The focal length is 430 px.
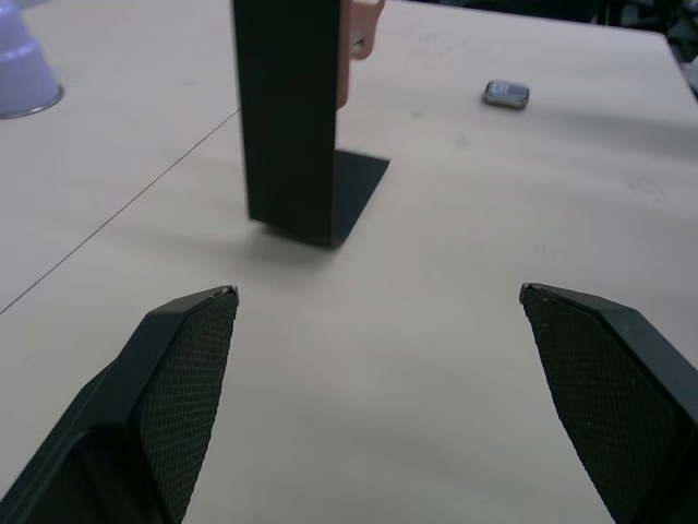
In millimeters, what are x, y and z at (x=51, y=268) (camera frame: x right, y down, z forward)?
(-168, 4, 240)

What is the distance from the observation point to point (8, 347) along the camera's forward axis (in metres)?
0.203

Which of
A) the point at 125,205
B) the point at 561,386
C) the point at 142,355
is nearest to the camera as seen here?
the point at 142,355

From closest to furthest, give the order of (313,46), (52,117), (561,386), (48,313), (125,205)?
(561,386), (313,46), (48,313), (125,205), (52,117)

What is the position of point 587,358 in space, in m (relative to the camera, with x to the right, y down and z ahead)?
(0.043, 0.017, 0.077)

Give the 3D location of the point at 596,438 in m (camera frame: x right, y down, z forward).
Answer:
(0.044, 0.031, 0.075)

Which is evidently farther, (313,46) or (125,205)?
(125,205)

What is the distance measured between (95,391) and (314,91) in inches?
6.19

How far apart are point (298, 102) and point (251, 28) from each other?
0.114 feet

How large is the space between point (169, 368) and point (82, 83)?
1.519 ft

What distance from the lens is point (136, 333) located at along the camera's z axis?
7.2cm

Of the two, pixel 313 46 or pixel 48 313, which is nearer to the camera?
pixel 313 46

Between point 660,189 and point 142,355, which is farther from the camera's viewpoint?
point 660,189

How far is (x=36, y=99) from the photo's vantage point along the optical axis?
36.7 cm

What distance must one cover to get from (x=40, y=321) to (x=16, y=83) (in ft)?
0.840

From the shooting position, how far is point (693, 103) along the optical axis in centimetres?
42.7

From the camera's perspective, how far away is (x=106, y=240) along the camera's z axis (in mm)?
256

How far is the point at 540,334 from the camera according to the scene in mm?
96

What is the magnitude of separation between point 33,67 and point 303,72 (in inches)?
12.46

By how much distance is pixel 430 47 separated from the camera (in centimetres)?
52.1

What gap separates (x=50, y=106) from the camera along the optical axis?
0.380m

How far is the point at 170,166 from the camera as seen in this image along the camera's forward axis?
0.316m
